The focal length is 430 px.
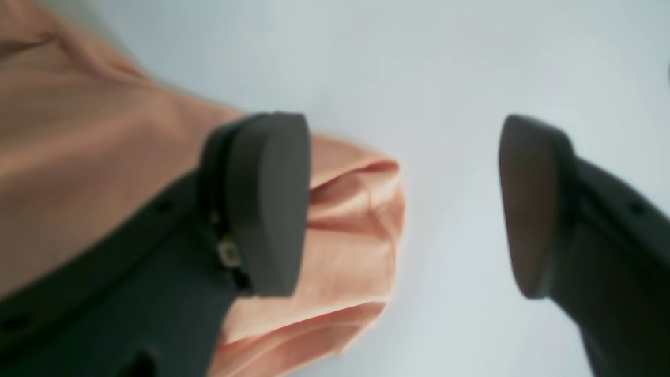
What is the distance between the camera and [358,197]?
309 millimetres

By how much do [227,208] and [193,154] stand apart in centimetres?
23.3

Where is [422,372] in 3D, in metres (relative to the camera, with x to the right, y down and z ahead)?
(0.062, 0.128, 0.301)

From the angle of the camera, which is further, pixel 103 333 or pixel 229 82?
pixel 229 82

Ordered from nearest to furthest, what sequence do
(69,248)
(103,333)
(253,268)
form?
(103,333)
(253,268)
(69,248)

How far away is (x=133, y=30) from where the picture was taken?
0.312 metres

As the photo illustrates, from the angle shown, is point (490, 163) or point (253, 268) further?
point (490, 163)

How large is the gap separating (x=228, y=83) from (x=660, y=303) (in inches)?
11.64

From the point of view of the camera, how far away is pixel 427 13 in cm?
33.8

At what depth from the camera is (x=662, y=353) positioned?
58 millimetres

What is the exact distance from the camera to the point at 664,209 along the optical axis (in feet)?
1.096

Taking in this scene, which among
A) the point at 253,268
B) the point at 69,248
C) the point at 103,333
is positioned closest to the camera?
the point at 103,333

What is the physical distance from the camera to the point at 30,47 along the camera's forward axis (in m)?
0.302

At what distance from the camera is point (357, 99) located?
322 mm

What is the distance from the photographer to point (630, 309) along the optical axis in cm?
6.3

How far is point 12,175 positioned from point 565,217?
0.318 meters

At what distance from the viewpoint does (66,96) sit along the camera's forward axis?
300 mm

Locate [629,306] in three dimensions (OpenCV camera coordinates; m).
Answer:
(0.047, 0.019, 0.064)

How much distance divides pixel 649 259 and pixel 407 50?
0.299 metres

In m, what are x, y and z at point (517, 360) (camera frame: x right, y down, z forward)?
(0.134, 0.126, 0.307)

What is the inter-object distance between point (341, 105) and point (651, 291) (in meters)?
0.276

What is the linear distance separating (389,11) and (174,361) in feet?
1.030

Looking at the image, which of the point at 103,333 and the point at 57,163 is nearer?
the point at 103,333
